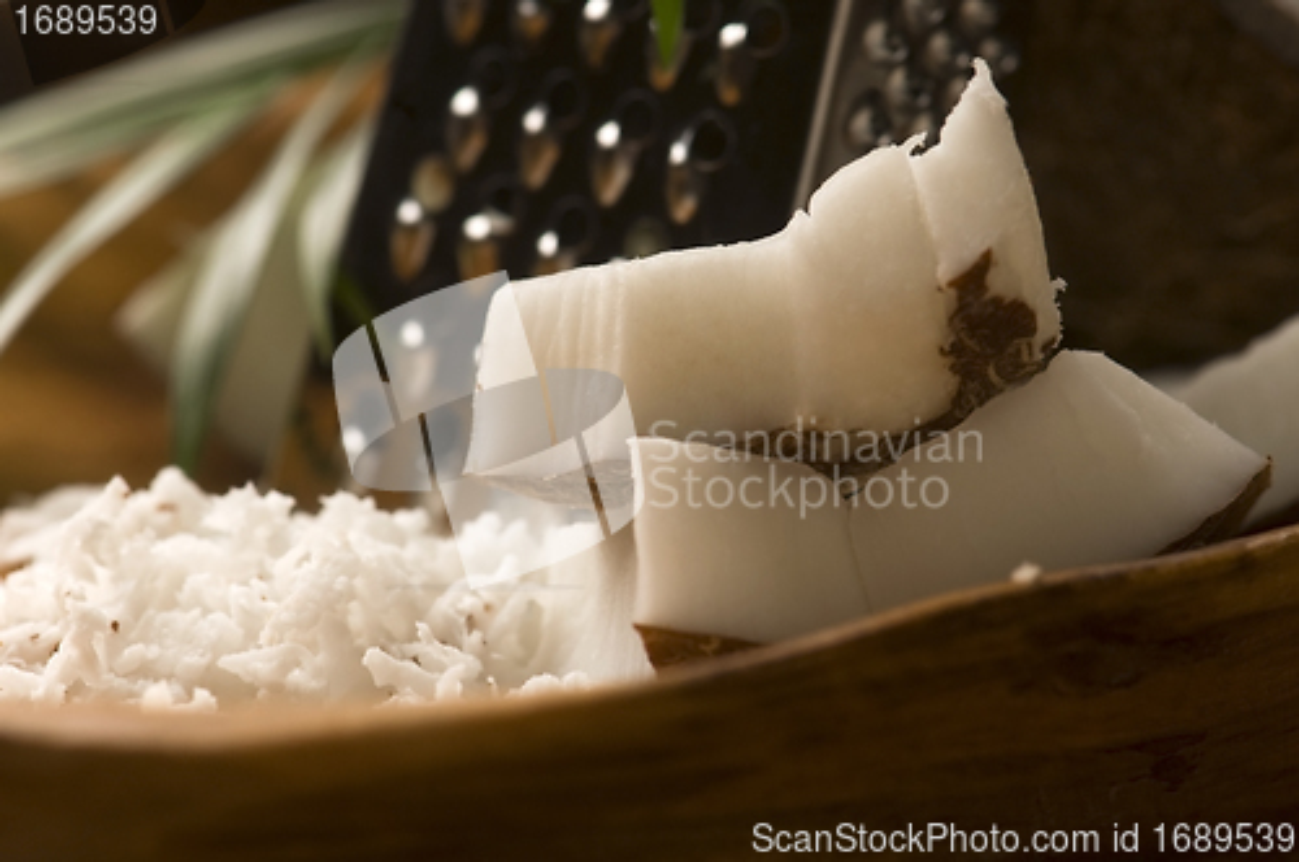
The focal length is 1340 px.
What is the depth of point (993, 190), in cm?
14.5
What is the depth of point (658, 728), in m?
0.12
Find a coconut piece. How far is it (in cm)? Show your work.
Location: (936, 510)
Opposite edges: (640, 567), (1253, 453)
Size in the image = sqrt((1253 - 640)**2 + (567 - 453)**2) = 624 px
Real size ~ 7.0 cm
Distance from the camera = focal length * real size / size in the image = 1340 * 7.0 / 624 = 15.0 cm
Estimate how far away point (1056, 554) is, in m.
0.15
